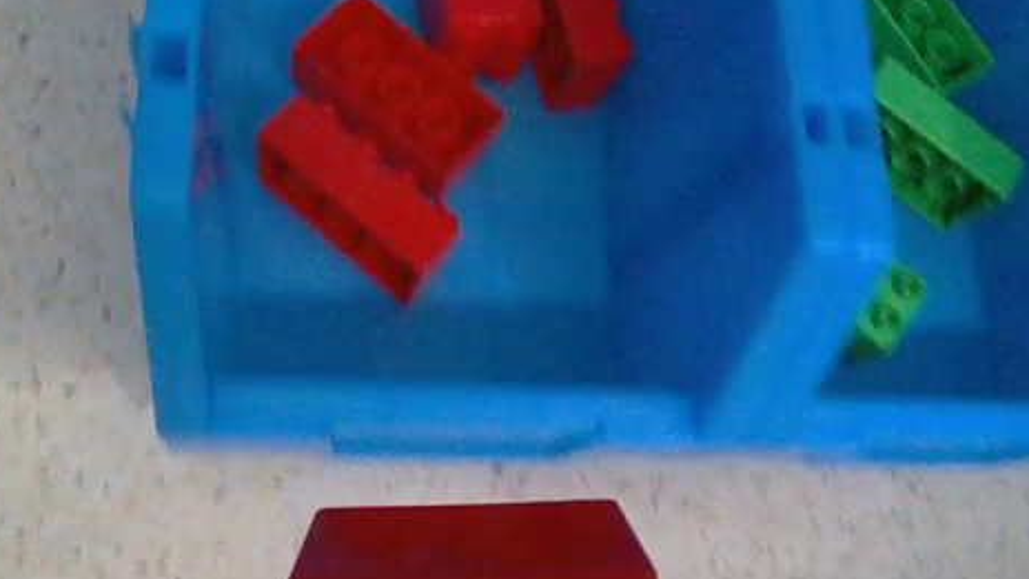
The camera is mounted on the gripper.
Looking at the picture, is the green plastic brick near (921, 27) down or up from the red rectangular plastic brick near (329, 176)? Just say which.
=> up
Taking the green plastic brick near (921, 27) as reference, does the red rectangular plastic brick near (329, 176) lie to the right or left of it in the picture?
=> left
